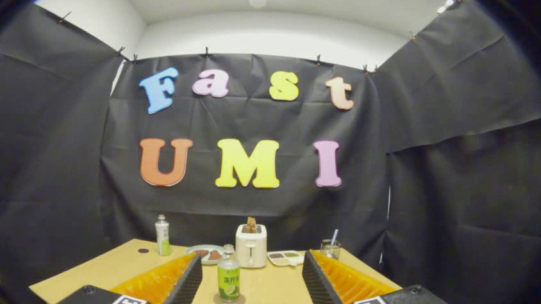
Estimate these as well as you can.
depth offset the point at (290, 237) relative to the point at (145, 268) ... 48.4 centimeters
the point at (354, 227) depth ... 108.2 centimeters
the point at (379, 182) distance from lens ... 115.1 centimeters
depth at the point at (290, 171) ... 111.1 centimeters
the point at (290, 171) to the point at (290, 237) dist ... 41.2 centimeters
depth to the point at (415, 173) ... 93.0 centimeters
